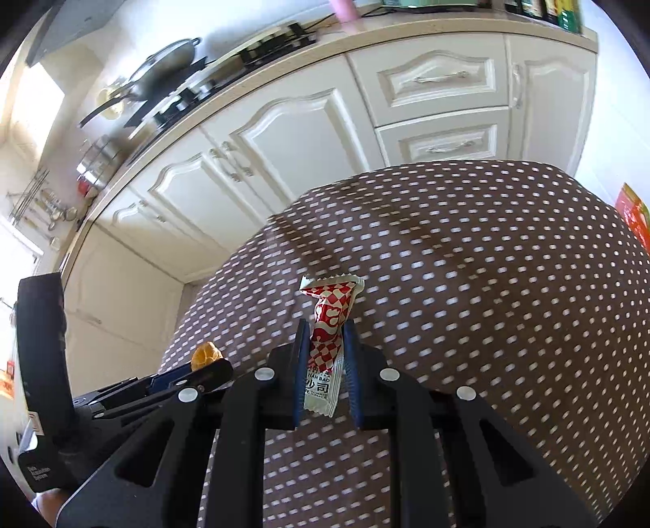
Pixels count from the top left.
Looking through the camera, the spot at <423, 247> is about 174 mm away.
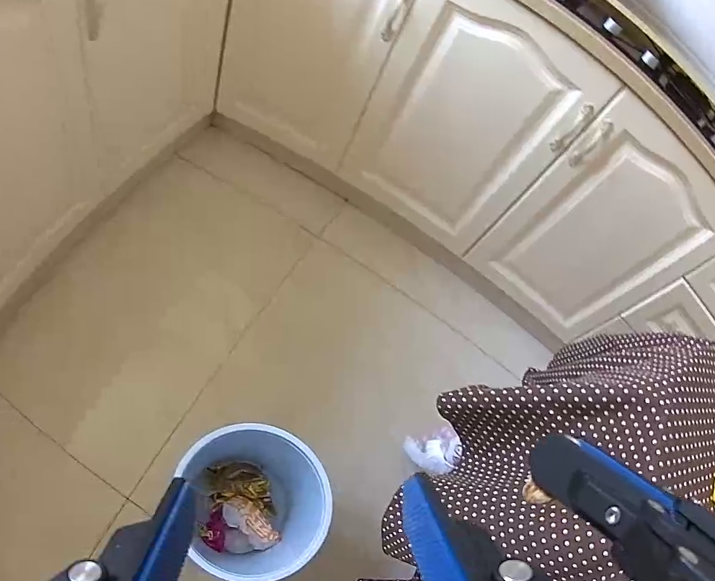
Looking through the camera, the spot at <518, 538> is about 364 mm away.
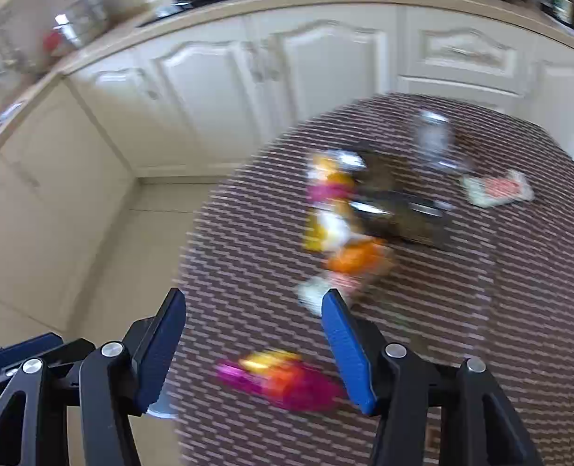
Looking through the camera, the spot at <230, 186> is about 327 mm away.
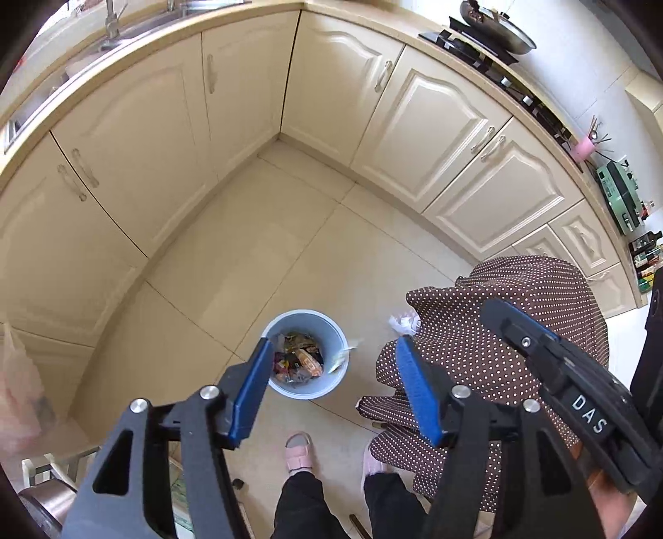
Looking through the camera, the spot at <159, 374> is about 731 mm away.
